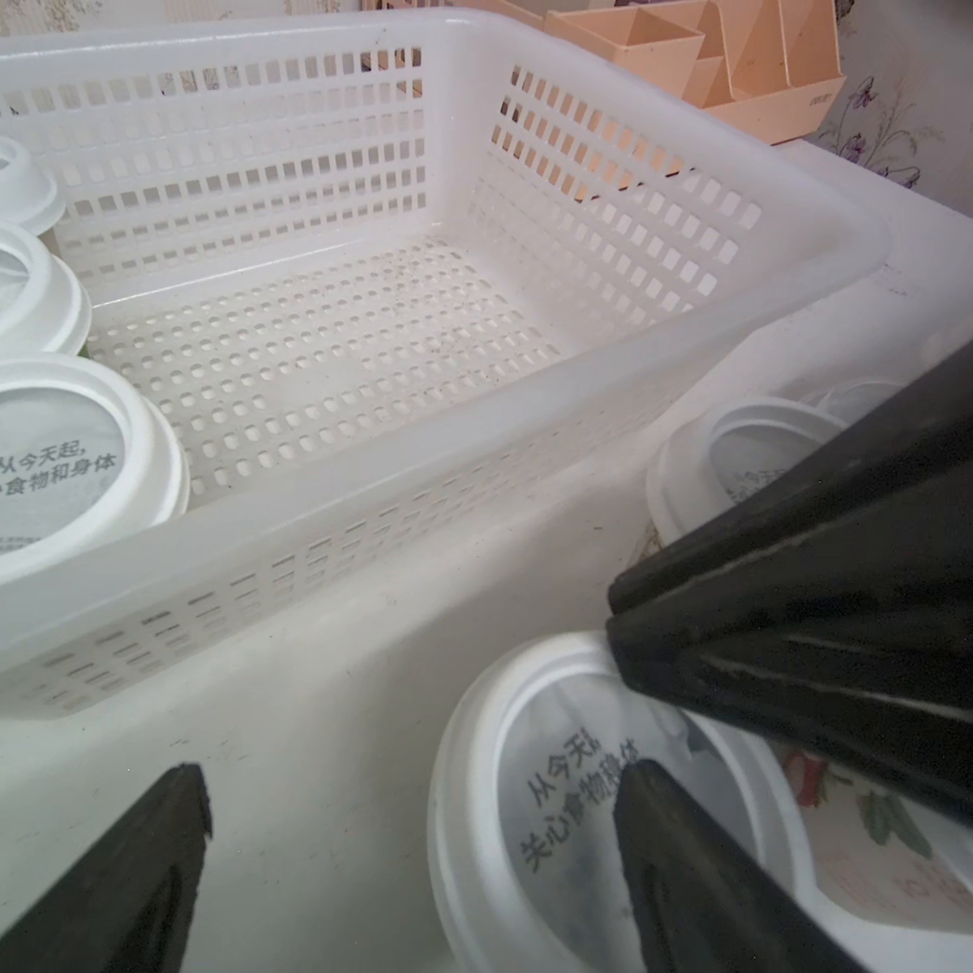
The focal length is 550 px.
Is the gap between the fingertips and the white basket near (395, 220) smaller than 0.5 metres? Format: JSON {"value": true}
